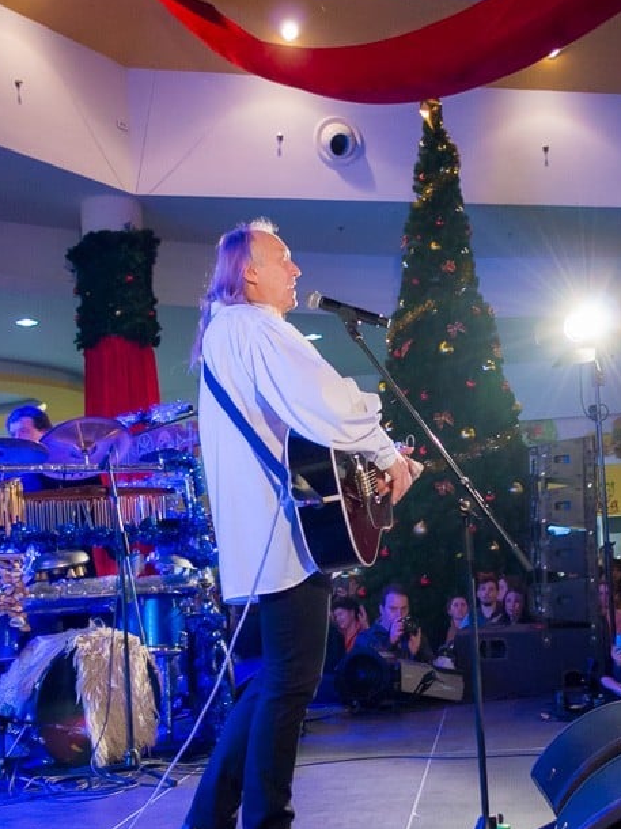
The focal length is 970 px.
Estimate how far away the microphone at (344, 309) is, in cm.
300.6
